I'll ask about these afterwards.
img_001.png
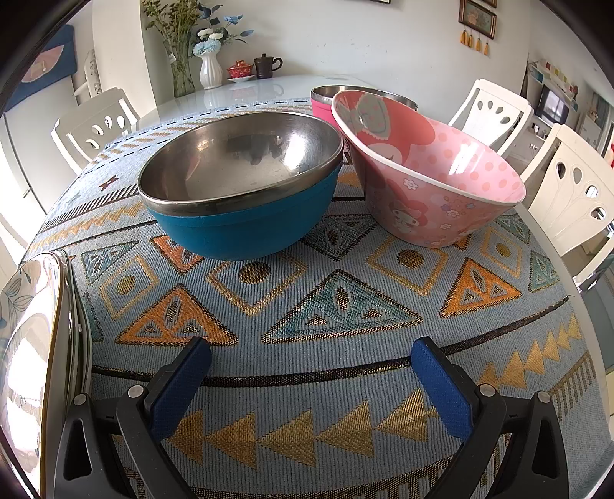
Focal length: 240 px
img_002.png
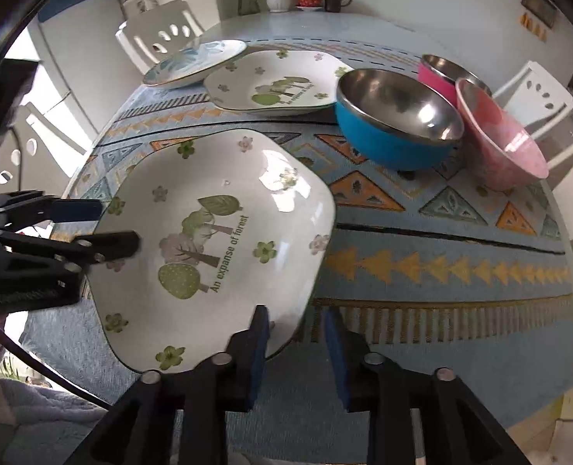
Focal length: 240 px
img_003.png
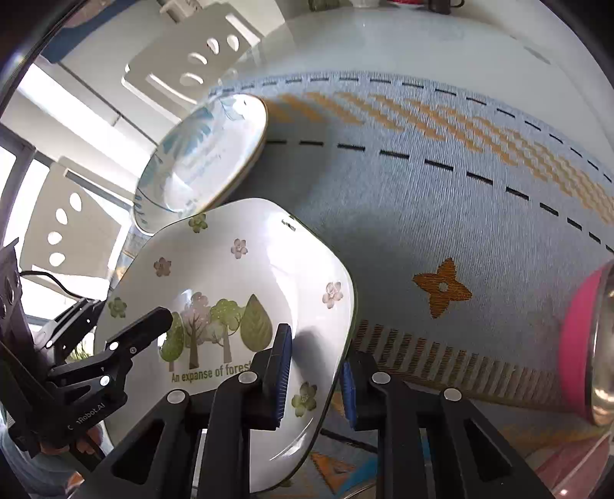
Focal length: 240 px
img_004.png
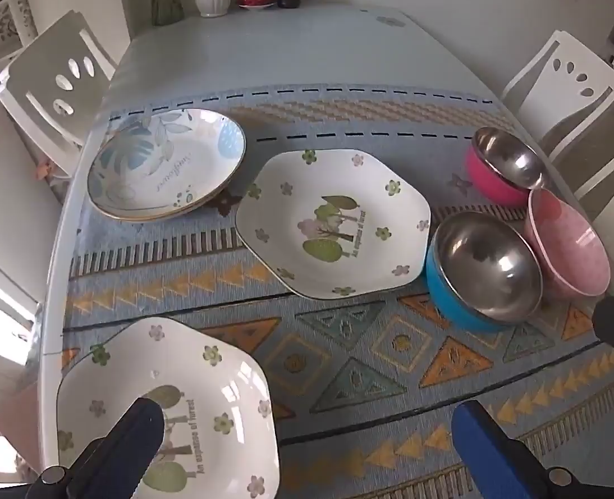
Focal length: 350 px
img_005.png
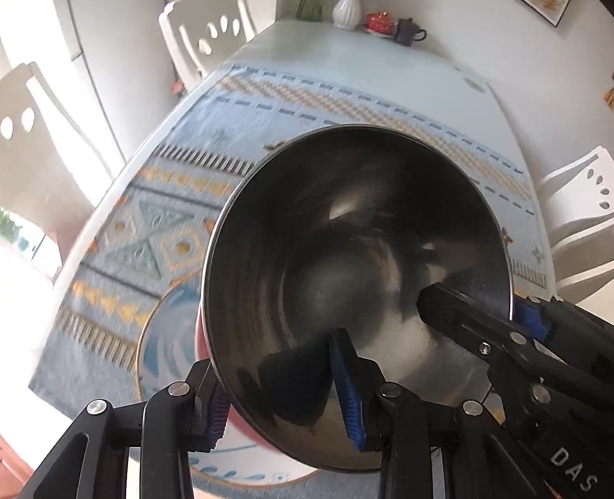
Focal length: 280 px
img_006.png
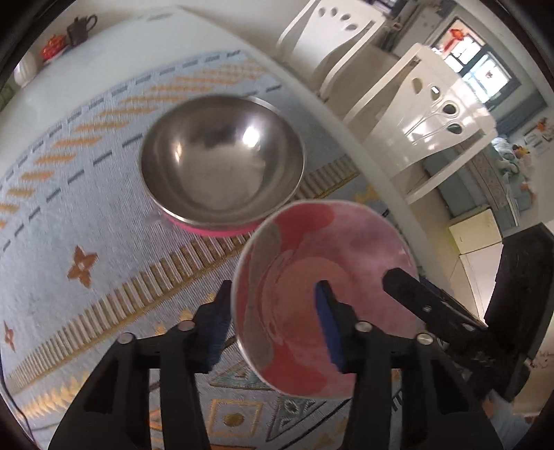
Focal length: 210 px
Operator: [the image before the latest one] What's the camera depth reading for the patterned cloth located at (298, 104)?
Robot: 45 centimeters.
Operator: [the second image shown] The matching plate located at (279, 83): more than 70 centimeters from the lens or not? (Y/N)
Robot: N.
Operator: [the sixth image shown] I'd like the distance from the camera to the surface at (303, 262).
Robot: 17 centimeters.
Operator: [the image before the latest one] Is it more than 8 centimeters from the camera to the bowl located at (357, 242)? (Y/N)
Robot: Y.
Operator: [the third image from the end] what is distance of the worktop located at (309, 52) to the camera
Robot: 60 centimeters.
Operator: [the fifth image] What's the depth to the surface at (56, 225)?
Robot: 48 centimeters.
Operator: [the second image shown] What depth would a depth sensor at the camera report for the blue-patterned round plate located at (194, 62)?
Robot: 35 centimeters.
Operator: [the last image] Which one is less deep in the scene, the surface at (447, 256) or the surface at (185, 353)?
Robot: The surface at (185, 353).
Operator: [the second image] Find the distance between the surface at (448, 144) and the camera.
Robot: 14 centimeters.
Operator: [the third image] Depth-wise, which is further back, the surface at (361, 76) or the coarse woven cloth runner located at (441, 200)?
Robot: The surface at (361, 76).
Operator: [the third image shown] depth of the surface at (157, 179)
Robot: 25 centimeters.
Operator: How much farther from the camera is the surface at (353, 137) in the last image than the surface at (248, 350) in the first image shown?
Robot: 15 centimeters.
